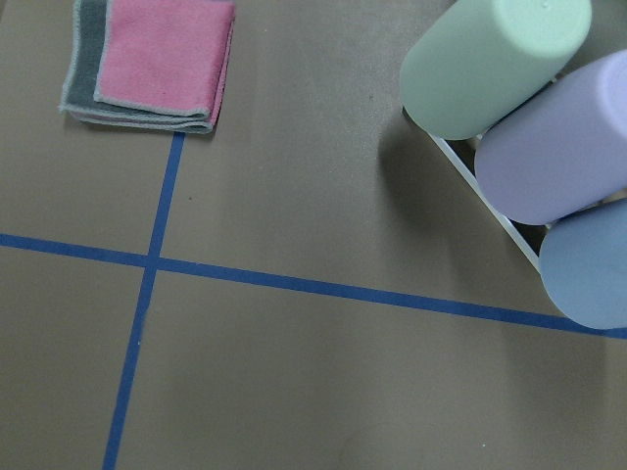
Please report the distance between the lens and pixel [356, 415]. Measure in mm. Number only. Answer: 345
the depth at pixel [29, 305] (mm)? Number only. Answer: 369
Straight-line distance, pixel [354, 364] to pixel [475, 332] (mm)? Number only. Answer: 98
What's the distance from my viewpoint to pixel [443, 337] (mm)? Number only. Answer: 351
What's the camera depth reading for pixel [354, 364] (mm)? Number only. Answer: 351
